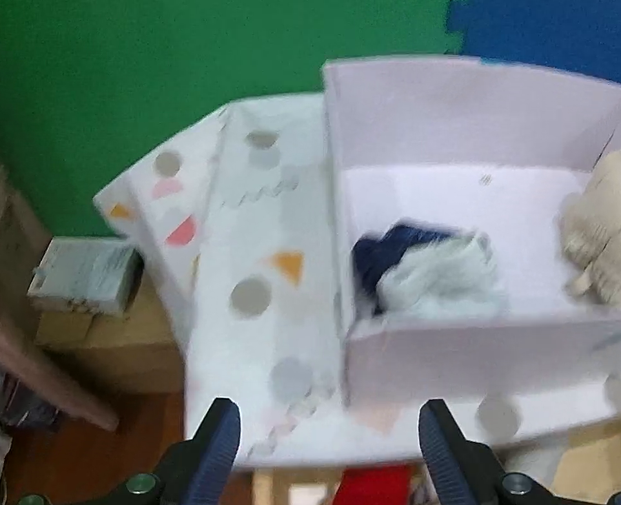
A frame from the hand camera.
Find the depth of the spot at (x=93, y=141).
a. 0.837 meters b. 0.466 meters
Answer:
b.
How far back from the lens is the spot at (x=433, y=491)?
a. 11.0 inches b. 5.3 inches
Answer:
a.
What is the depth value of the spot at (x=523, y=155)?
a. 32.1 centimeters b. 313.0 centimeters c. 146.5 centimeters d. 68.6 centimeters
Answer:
a.
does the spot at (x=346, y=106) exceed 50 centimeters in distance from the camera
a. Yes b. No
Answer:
b.
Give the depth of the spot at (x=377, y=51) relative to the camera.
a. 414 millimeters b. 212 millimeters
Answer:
a.
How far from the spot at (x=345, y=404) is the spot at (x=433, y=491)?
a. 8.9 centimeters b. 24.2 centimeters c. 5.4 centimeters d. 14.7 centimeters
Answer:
d.
